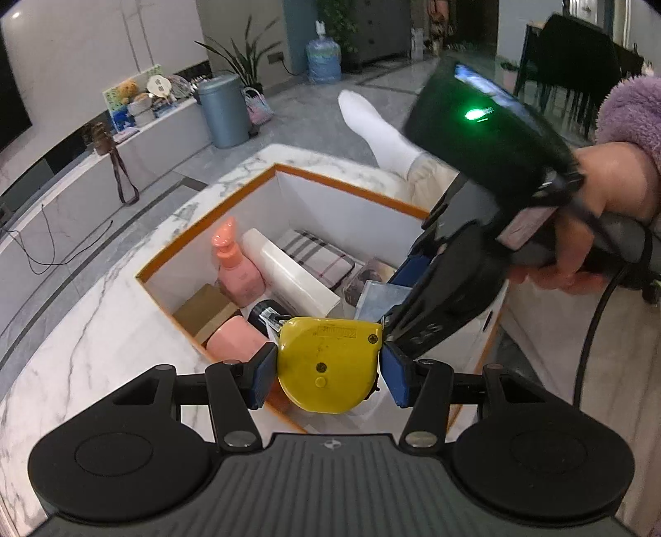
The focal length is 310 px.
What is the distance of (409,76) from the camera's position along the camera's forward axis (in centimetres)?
231.1

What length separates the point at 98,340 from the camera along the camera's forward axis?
347mm

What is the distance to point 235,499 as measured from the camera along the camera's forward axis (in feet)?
0.136

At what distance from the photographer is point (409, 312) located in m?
0.166

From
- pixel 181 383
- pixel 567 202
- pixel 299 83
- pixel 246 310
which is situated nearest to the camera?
pixel 181 383

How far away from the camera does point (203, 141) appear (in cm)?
160.9

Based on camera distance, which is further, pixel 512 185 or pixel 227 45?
pixel 227 45

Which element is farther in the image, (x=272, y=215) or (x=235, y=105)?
(x=235, y=105)

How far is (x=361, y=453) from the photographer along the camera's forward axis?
2.21 inches

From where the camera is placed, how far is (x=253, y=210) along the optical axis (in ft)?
1.171

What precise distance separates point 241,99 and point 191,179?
0.533 meters

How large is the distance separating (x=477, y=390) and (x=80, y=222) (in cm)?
174.3

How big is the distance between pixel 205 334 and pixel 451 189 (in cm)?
25.7

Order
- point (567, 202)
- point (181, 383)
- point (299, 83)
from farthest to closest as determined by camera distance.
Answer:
point (299, 83) → point (567, 202) → point (181, 383)

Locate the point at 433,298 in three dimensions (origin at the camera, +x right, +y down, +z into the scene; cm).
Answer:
(5.0, 1.1, 14.6)

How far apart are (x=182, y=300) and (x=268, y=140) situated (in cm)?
150.1

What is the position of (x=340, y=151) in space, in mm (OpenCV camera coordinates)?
(43, -605, 1416)

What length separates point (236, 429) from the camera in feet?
0.210

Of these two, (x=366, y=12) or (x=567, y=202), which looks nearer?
(x=567, y=202)

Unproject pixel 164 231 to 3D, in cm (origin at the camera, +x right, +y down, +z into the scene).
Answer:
(-29.4, -7.9, 48.5)

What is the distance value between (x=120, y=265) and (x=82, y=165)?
131.9 cm

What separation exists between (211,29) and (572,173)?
2.214 metres

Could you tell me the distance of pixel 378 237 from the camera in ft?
1.098
